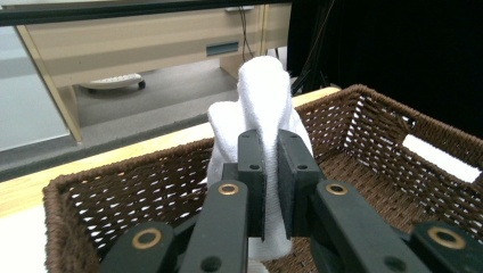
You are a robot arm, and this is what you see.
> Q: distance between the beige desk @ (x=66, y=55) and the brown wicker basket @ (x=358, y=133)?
129.0 centimetres
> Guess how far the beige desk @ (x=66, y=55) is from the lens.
112.6 centimetres
